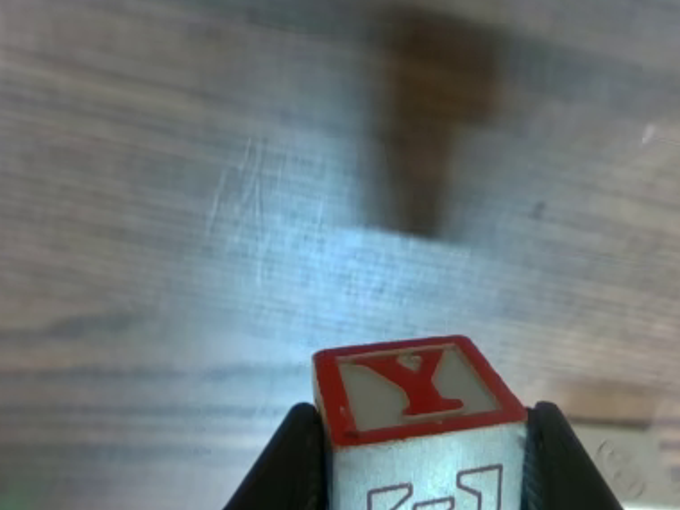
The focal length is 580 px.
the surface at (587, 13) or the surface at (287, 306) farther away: The surface at (287, 306)
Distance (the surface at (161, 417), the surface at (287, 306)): 2.4 inches
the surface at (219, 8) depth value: 4.4 inches
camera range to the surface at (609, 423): 6.5 inches
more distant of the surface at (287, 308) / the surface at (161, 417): The surface at (161, 417)
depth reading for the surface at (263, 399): 6.8 inches
